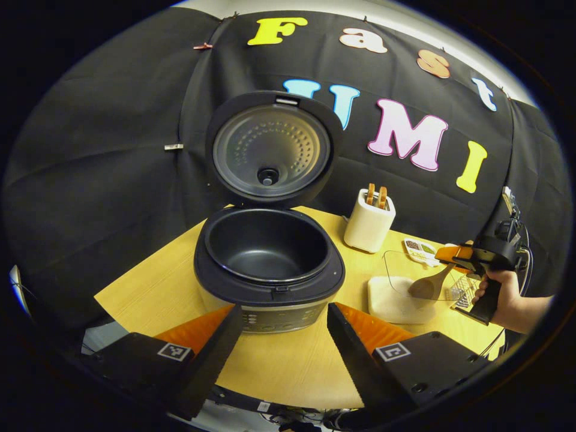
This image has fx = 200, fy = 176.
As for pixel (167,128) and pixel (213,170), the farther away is pixel (167,128).
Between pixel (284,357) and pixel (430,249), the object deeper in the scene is pixel (430,249).
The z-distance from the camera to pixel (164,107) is 0.60 m.
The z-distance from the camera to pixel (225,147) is 0.29 m.
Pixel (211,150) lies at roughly 0.28 m from the camera.
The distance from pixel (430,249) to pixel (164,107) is 1.35 m.
